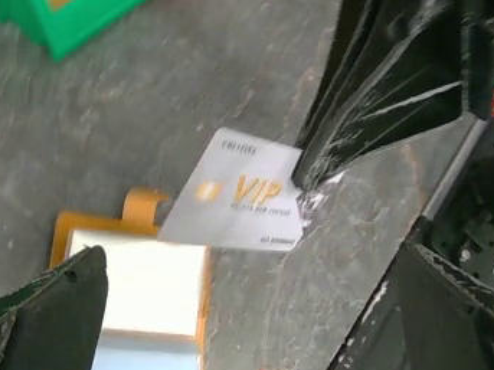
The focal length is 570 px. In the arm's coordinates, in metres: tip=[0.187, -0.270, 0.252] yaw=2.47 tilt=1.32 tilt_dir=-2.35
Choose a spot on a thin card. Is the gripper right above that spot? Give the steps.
Thin card: at (238, 199)
Going straight down, the gripper lands at: (109, 363)
Offset right in the image ≈ 0.022 m
Offset up in the image ≈ 0.048 m
Image right, in the arm's axes = (cos(yaw), sin(yaw)) = (cos(2.47), sin(2.47)) = (-0.783, 0.622)
Image up, in the arm's axes = (-sin(yaw), cos(yaw)) = (-0.622, -0.783)
Move = offset right · image right + offset up · image up = 0.022 · (-0.783, 0.622) + 0.048 · (-0.622, -0.783) = (-0.047, -0.024) m
Target = tip + move = (0.187, -0.270) + (-0.047, -0.024) = (0.140, -0.294) m
Distance to move = √((-0.047)² + (-0.024)²) = 0.053 m
Lined up (within 0.02 m)? 0.053 ≥ 0.02, so no
